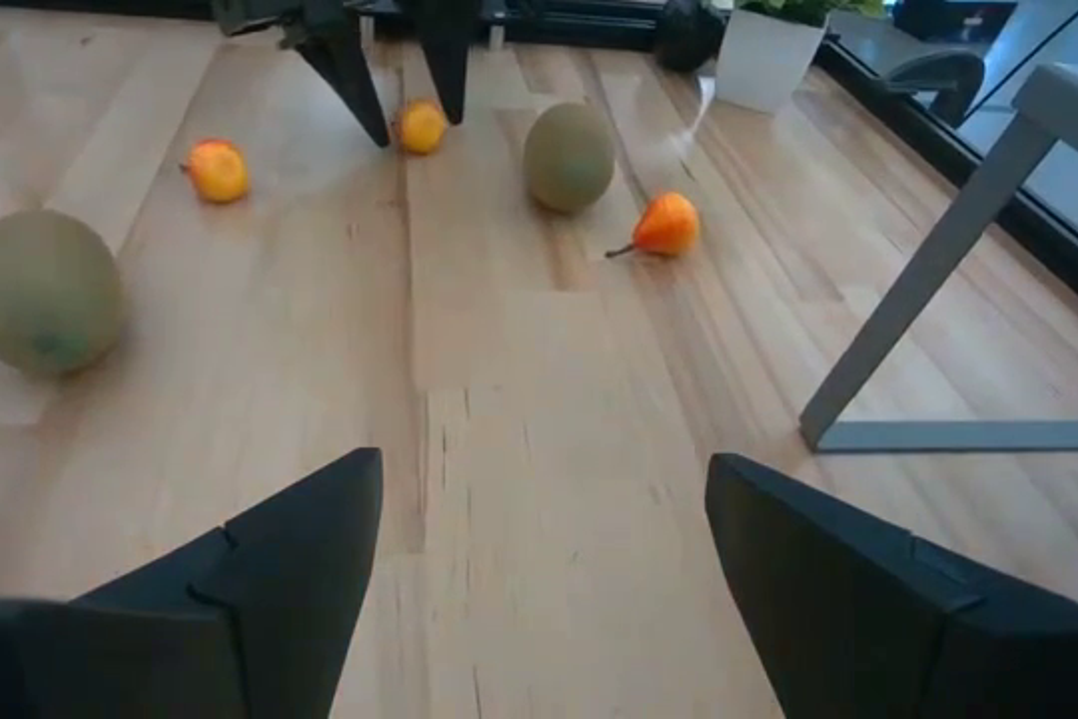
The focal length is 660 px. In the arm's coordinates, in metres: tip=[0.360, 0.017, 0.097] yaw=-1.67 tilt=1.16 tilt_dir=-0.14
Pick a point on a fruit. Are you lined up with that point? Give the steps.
Fruit: at (38, 282)
Spot straight below the gripper: (497, 709)
Gap right in the picture ≈ -0.166 m
Gap up in the picture ≈ 0.116 m
Picture right, in the arm's axes = (cos(yaw), sin(yaw)) = (cos(-1.67), sin(-1.67)) = (-0.099, -0.995)
Picture up, in the arm's axes = (-sin(yaw), cos(yaw)) = (0.995, -0.099)
Move = gap right · picture right + gap up · picture up = -0.166 · (-0.099, -0.995) + 0.116 · (0.995, -0.099) = (0.132, 0.154) m
Target = tip + move = (0.360, 0.017) + (0.132, 0.154) = (0.492, 0.171) m
Distance to move = √(0.132² + 0.154²) = 0.203 m
Lined up (within 0.02 m)? 0.203 ≥ 0.02, so no
